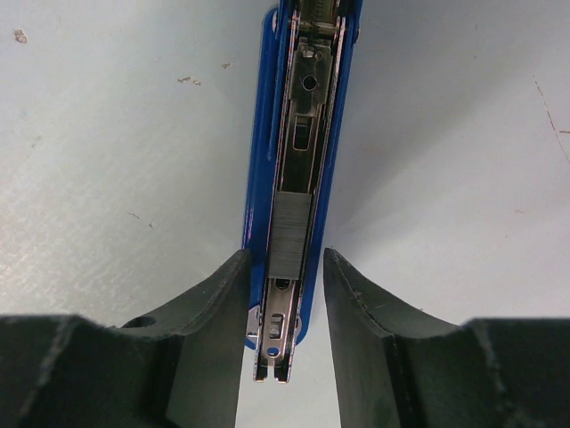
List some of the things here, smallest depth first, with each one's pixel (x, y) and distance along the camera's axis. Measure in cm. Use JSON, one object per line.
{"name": "blue stapler", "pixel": [306, 47], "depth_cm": 10.9}
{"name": "silver staple strip", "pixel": [291, 211], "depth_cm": 12.9}

